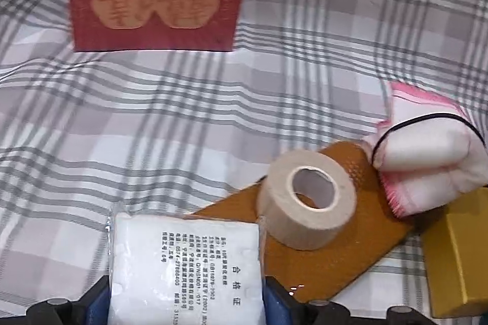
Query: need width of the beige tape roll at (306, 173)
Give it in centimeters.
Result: 4.8
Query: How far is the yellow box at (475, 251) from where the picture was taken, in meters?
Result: 0.186
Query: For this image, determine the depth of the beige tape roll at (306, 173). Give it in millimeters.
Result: 194
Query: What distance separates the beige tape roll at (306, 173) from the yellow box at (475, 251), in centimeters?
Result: 12.6
